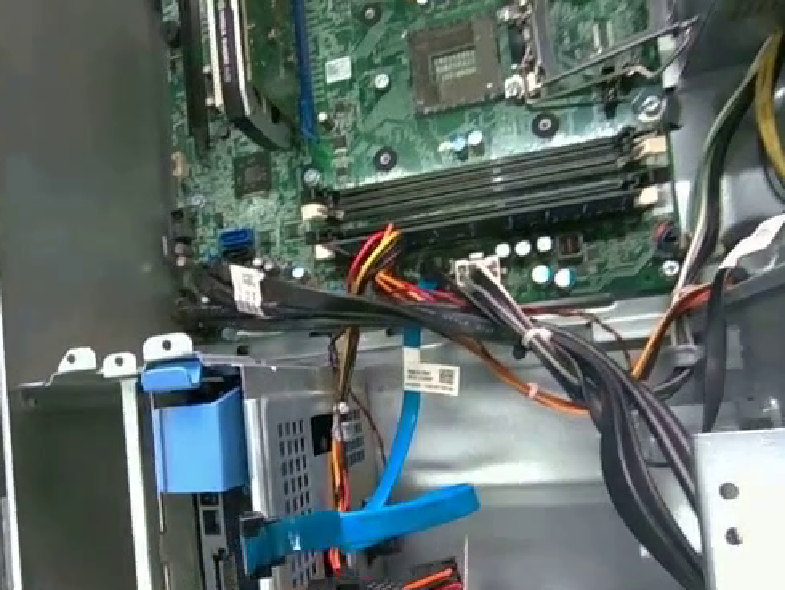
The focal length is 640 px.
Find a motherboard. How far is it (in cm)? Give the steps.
Position in the image: (479, 113)
Edges: (172, 137), (667, 137)
Apparent size = 667 − 172 = 495 px
True size ≈ 24.5 cm
Depth = focal length × true size / apparent size = 640 × 24.5 / 495 = 31.7 cm
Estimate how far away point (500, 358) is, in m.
0.302
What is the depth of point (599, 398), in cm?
21.3
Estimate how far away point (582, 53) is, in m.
0.281
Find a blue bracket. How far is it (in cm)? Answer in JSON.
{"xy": [316, 533], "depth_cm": 14.8}
